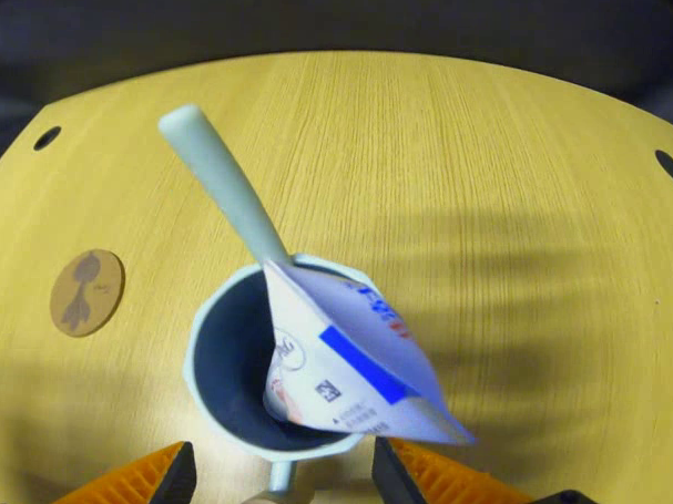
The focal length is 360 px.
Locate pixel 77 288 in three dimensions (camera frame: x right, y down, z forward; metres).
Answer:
(-0.221, 0.029, 0.244)

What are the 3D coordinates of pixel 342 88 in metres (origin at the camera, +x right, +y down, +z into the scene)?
(0.013, -0.206, 0.355)

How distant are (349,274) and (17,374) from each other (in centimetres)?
32.3

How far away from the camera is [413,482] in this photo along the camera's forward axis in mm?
95

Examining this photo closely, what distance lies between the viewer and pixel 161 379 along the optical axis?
0.207 metres

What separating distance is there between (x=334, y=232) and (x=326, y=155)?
0.291ft

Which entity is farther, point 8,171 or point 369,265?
point 8,171

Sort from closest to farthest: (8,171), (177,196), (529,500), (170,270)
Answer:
(529,500), (170,270), (177,196), (8,171)

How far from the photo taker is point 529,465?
0.164 metres

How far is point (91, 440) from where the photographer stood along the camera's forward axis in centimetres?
18.1

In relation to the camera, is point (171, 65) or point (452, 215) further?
point (171, 65)

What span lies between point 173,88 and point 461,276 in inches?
16.91

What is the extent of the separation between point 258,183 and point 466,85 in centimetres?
27.7

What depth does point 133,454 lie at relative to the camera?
0.177 m

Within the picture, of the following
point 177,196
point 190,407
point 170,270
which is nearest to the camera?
point 190,407

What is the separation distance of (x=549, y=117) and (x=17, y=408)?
25.10 inches

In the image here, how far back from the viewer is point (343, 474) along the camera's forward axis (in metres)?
0.172

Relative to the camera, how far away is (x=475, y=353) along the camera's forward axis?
0.206 metres

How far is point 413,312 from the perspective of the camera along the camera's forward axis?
0.732 feet

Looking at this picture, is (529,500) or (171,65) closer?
(529,500)

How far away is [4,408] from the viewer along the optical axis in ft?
0.616

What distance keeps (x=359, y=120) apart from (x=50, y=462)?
448 mm

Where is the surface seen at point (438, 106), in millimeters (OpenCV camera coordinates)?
(110, -172, 331)
